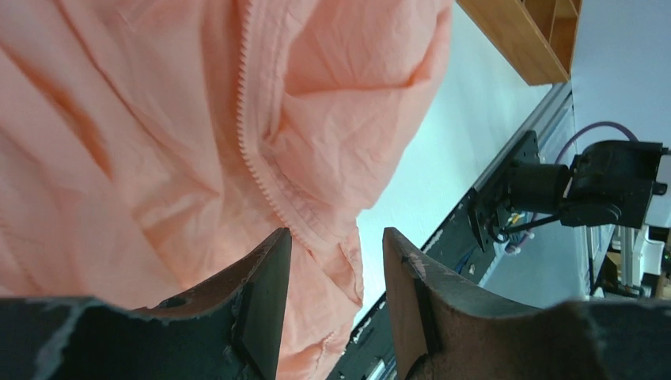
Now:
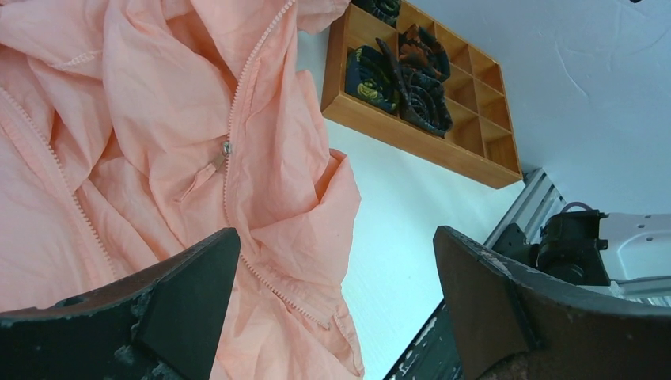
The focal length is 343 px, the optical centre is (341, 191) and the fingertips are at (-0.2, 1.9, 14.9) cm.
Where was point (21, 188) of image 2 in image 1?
out of view
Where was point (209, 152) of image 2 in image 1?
out of view
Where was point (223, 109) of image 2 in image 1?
out of view
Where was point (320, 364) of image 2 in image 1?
[324, 302]
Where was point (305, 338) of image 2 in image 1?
[309, 269]
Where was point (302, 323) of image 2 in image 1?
[304, 250]
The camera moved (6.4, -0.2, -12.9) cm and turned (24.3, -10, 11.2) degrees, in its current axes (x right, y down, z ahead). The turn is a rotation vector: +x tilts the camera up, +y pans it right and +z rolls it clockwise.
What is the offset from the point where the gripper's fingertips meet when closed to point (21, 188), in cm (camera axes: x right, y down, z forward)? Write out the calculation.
In image 1: out of view, so can't triangulate
Depth by eye ≈ 20.7 cm
Right of the camera ≈ -19.5 cm
Down from the camera ≈ -0.1 cm
Offset = (right, down, depth) - fingertips = (-19.5, -0.1, 20.7) - (-0.2, 1.9, 14.9) = (-19.3, -2.0, 5.8) cm
Between the fingers? no
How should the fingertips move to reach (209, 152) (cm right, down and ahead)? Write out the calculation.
In image 1: out of view, so can't triangulate
Depth by eye ≈ 30.5 cm
Right of the camera = (x - centre x) * depth / focal length = (209 - 341) * 30.5 / 343 = -11.7 cm
Down from the camera = (y - centre y) * depth / focal length = (152 - 191) * 30.5 / 343 = -3.5 cm
Offset = (right, down, depth) - fingertips = (-11.7, -3.5, 30.5) - (-0.2, 1.9, 14.9) = (-11.5, -5.4, 15.6) cm
Between the fingers? no
